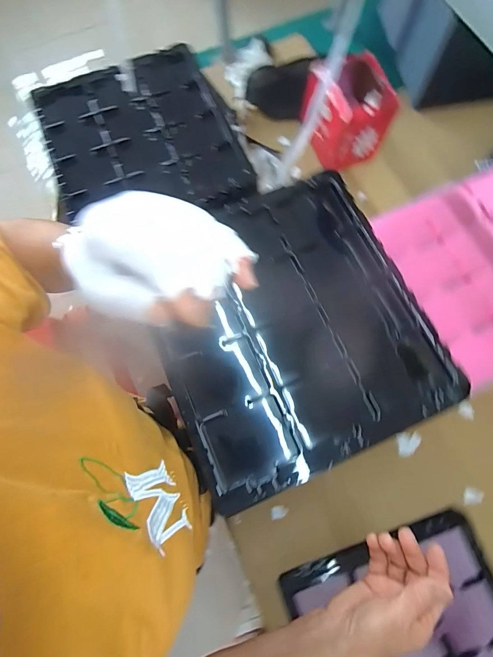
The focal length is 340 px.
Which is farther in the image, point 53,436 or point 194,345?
point 194,345

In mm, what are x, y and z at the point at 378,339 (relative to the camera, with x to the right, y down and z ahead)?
(171, 14, 446)

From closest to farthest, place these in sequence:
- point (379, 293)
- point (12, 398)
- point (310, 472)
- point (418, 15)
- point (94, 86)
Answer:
point (12, 398) < point (310, 472) < point (379, 293) < point (94, 86) < point (418, 15)

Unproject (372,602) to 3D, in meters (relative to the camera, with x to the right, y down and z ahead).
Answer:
(0.122, 0.266, 0.335)

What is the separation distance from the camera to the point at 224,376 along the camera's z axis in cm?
42.7

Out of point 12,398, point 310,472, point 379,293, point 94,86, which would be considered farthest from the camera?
point 94,86

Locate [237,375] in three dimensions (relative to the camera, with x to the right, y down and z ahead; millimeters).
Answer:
(-11, 58, 426)

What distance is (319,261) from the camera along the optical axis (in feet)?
1.57

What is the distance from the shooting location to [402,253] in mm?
572

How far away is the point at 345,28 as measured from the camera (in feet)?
1.46

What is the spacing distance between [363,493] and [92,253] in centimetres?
58.6

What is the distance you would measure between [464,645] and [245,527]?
36.3cm

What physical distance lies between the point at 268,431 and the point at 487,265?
0.46 metres

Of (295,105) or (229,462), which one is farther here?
(295,105)

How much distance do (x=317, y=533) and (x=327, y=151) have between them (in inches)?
29.82

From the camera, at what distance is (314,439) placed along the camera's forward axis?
411 millimetres

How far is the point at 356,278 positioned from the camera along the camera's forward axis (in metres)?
0.47

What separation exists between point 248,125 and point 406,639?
93.3 centimetres

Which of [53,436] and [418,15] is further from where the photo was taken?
[418,15]

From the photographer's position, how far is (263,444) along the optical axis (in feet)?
1.33

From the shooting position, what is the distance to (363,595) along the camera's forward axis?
1.154 feet

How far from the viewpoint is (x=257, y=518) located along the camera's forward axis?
58.6 cm

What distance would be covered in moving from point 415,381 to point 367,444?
0.10 meters
